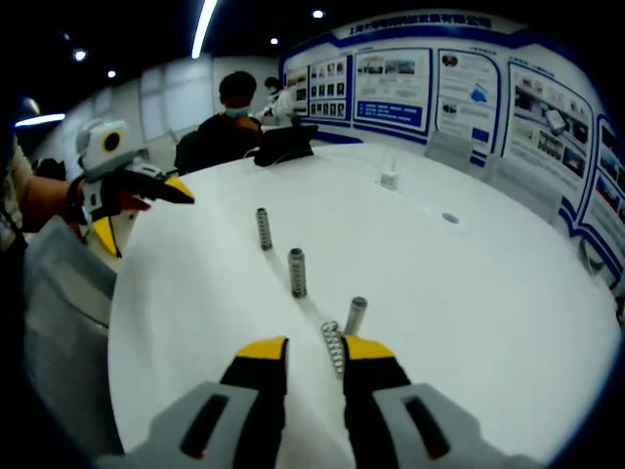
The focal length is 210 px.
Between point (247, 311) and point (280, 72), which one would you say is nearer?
point (247, 311)

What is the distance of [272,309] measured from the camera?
19.5cm

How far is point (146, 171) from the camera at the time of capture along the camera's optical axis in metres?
0.182

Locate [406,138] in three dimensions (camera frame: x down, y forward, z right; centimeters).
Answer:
(-120.4, 200.2, 104.7)

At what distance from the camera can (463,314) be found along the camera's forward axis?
0.179m

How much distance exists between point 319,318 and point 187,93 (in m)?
4.769

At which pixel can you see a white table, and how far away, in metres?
(469, 294), 0.200 metres

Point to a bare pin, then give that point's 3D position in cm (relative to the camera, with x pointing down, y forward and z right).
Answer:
(356, 315), at (5.1, 13.7, 2.9)

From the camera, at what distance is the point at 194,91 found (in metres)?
2.784

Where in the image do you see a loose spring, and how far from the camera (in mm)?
(334, 346), 158 mm

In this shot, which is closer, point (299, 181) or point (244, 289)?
point (244, 289)

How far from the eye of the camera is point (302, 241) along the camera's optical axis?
287 millimetres

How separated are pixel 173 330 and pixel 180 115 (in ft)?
15.151

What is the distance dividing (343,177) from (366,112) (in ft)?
8.005

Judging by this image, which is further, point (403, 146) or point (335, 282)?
point (403, 146)

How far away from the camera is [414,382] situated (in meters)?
0.128

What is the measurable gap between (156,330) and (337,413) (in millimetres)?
194

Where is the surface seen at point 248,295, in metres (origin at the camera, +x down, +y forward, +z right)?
(0.057, 0.208, -0.073)

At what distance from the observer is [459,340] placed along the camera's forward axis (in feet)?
0.503

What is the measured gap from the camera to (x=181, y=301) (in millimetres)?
192
